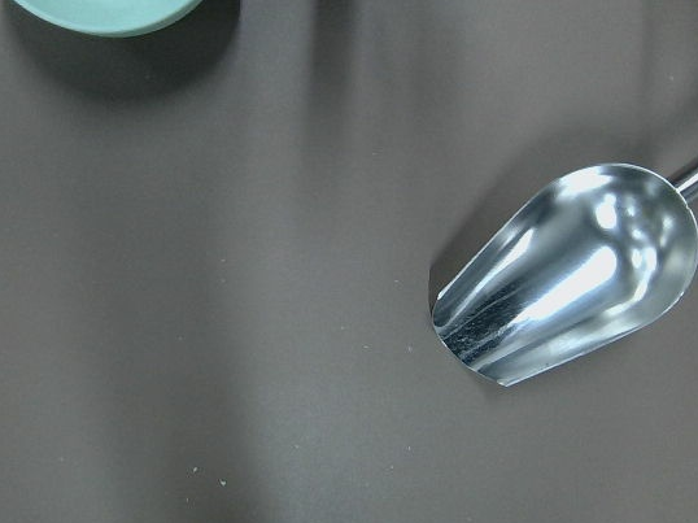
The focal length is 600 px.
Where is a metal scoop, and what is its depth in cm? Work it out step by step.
Location: (570, 278)
Edge pixels: (434, 327), (693, 212)
Size in pixels = √((693 - 434)² + (327 - 212)²) = 283 px
Real size ≈ 15.1 cm
Distance = focal length · real size / size in pixels = 600 · 15.1 / 283 = 32.0 cm
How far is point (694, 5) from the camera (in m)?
0.357
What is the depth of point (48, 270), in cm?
36.1
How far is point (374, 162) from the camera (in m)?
0.361
